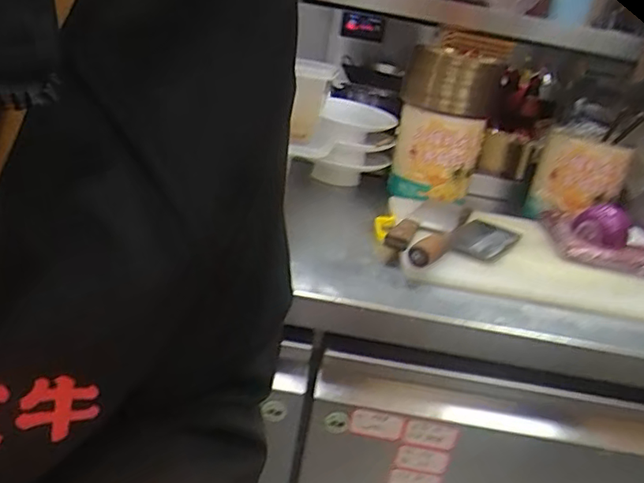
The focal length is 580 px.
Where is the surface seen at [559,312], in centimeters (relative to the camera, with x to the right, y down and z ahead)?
(27.8, 8.3, 67.9)

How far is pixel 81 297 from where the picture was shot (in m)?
0.191

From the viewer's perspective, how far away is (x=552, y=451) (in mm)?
1007

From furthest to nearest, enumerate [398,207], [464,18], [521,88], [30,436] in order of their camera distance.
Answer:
1. [521,88]
2. [464,18]
3. [398,207]
4. [30,436]

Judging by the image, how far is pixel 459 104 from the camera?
3.351ft

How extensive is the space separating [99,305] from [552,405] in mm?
584

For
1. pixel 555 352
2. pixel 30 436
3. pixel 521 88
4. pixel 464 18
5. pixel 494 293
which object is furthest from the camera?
pixel 521 88

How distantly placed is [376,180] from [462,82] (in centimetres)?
30.8

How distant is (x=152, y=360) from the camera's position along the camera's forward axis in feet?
0.671

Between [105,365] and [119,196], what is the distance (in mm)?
57

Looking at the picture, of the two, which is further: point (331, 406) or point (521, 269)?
point (521, 269)

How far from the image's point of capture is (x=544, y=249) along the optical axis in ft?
2.820

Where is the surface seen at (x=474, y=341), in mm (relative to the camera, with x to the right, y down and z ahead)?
(166, 109, 633)

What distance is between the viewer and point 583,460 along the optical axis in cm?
100.6

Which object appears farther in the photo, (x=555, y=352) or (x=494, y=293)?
(x=494, y=293)

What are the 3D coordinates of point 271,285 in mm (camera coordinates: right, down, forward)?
(-28, 24, 317)

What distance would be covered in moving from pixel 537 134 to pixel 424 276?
2.142 ft

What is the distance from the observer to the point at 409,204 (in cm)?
100.4

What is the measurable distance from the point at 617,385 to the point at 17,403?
2.048 ft

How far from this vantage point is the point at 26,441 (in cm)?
18.9

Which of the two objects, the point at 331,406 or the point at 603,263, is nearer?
the point at 331,406

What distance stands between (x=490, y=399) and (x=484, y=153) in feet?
2.494

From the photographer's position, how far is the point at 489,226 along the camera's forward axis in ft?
3.092
